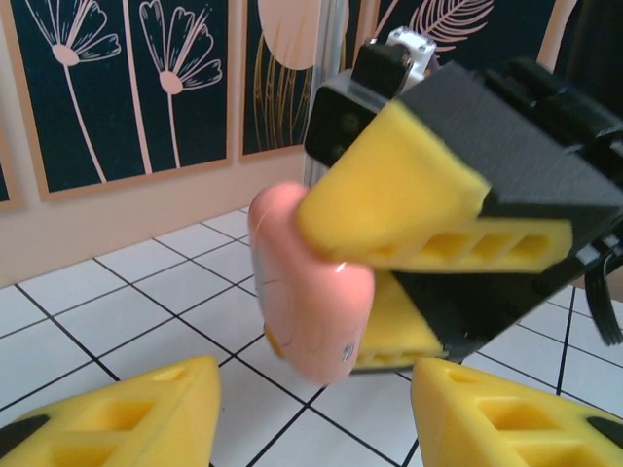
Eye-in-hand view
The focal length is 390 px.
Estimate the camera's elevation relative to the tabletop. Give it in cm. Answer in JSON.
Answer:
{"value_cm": 30.7}
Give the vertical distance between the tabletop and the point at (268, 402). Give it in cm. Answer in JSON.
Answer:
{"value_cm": 0.0}
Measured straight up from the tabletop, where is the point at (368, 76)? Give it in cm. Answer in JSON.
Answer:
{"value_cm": 30.0}
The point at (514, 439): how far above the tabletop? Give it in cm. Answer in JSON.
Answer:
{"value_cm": 25.6}
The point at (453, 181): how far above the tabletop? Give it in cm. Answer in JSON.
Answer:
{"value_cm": 28.6}
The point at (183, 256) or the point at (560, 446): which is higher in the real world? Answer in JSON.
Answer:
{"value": "point at (560, 446)"}
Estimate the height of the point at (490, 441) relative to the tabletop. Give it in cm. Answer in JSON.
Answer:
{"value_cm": 25.5}
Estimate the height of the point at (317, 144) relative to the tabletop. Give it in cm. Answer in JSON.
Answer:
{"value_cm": 26.6}
